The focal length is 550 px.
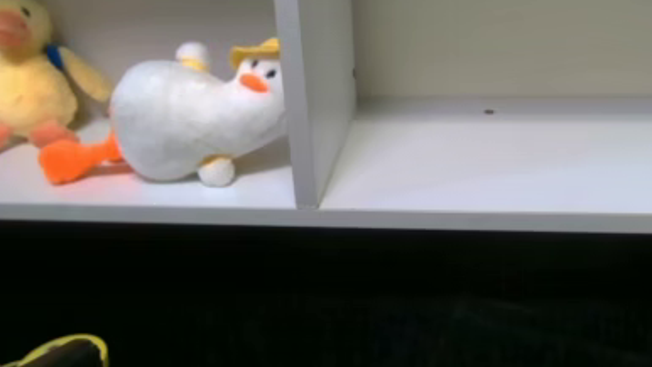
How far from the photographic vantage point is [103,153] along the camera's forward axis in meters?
0.380

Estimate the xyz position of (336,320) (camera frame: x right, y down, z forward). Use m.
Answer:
(0.008, 0.091, 0.369)

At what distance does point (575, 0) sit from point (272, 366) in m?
0.361

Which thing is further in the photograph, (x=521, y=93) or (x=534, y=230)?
(x=521, y=93)

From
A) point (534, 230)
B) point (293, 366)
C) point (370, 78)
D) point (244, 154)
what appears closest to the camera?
point (534, 230)

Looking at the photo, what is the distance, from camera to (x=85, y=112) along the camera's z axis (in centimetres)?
48.2

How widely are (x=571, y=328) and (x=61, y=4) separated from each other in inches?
18.21

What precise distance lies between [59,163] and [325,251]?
19.6 cm

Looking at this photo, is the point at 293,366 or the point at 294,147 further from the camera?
the point at 293,366

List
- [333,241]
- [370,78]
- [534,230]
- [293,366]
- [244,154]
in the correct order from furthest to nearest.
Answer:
[370,78], [333,241], [244,154], [293,366], [534,230]

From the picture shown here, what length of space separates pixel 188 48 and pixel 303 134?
0.120m

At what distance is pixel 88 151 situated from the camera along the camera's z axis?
1.258 ft

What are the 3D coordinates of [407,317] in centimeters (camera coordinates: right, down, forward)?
(5.5, 8.9, 36.3)

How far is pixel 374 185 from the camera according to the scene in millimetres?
345

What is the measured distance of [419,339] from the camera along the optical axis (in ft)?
1.132

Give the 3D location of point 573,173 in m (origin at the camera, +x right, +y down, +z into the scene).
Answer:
(0.157, -0.006, 0.340)

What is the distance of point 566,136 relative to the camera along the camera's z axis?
1.290 ft

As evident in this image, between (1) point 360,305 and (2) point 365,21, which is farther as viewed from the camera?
(2) point 365,21

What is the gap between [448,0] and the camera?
0.447 metres

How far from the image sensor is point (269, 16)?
455 millimetres

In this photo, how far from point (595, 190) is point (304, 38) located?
7.51 inches

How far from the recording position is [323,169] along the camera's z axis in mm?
337

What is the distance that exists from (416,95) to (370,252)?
5.96 inches
